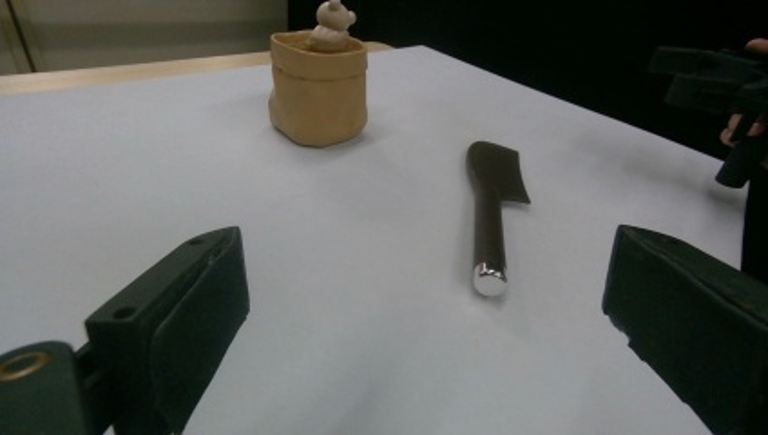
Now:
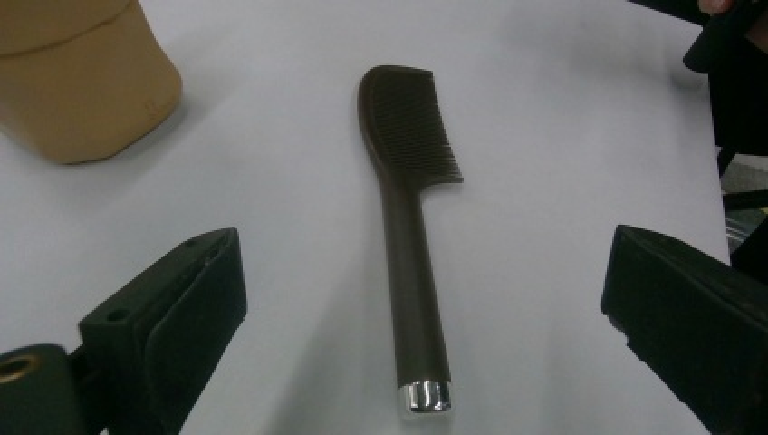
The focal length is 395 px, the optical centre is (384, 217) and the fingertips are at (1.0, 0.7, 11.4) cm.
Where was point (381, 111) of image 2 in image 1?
[481, 159]
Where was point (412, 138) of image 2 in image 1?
[499, 176]
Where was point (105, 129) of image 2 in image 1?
[328, 130]
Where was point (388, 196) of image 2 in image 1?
[479, 200]
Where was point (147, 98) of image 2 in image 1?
[352, 121]
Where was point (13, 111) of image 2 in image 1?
[297, 108]
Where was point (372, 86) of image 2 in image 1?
[477, 148]
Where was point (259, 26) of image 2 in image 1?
[410, 110]
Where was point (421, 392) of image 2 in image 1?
[487, 266]
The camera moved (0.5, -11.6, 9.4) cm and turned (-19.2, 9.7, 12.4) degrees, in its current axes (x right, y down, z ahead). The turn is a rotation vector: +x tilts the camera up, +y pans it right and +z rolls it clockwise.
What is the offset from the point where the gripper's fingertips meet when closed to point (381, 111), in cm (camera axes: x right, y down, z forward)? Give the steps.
In image 1: (481, 159)
Lens distortion: small
Corrected for the turn = (481, 159) rotated by (19.2, -9.7, -12.4) degrees = (388, 0)
Shift in y = 0 - 111 = -111 px
Pixels from centre = 0 - 217 = -217 px
Depth = (focal length * move down - pixels from centre * move ahead) / shift = (395 * (-11.6) - (-217) * 9.4) / (-111) = (-4582 - (-2039.8)) / (-111) = -2542.2 / (-111) = 22.9 cm
Right of the camera = (x - centre x) * depth / focal length = (381 - 384) * 22.9 / 395 = -0.2 cm
Down from the camera = (y - centre y) * depth / focal length = (111 - 217) * 22.9 / 395 = -6.1 cm
Offset = (right, down, depth) - fingertips = (-0.2, -6.1, 22.9) - (1.0, 0.7, 11.4) = (-1.2, -6.8, 11.5) cm
Would closing now pinch that exact spot? no
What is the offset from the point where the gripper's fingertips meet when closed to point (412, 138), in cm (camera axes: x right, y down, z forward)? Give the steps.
In image 1: (499, 176)
Lens distortion: small
Corrected for the turn = (499, 176) rotated by (19.2, -9.7, -12.4) degrees = (410, 17)
Shift in y = 17 - 138 = -121 px
Pixels from centre = 17 - 217 = -200 px
Depth = (focal length * move down - pixels from centre * move ahead) / shift = (395 * (-11.6) - (-200) * 9.4) / (-121) = (-4582 - (-1880)) / (-121) = -2702 / (-121) = 22.3 cm
Right of the camera = (x - centre x) * depth / focal length = (412 - 384) * 22.3 / 395 = 1.6 cm
Down from the camera = (y - centre y) * depth / focal length = (138 - 217) * 22.3 / 395 = -4.5 cm
Offset = (right, down, depth) - fingertips = (1.6, -4.5, 22.3) - (1.0, 0.7, 11.4) = (0.6, -5.2, 10.9) cm
Would closing now pinch that exact spot? no
